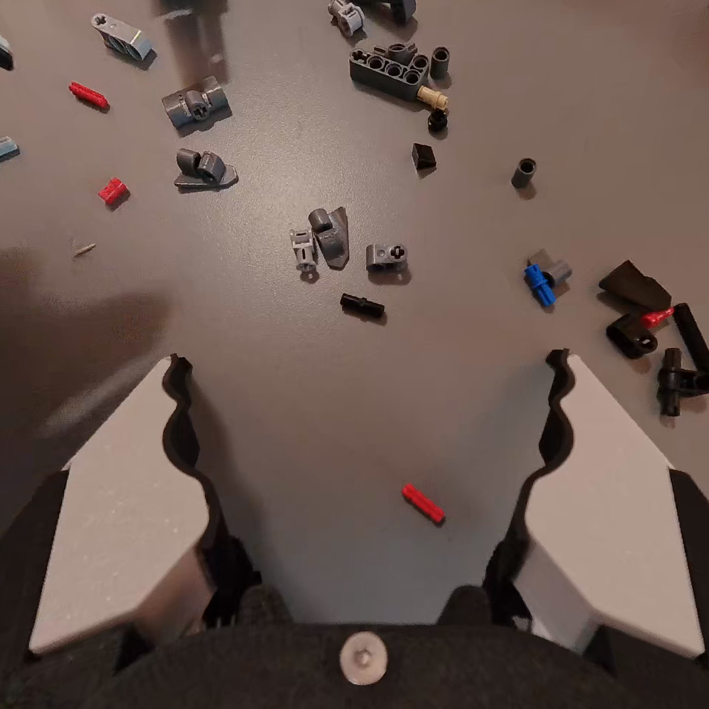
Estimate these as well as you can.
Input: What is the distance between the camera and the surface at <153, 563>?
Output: 6 centimeters
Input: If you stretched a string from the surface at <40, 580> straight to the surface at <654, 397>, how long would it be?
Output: 17 centimeters
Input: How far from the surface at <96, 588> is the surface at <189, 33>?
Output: 22 centimeters
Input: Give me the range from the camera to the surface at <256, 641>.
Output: 5 centimeters
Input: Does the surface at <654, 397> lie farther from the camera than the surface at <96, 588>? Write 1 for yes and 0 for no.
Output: 1
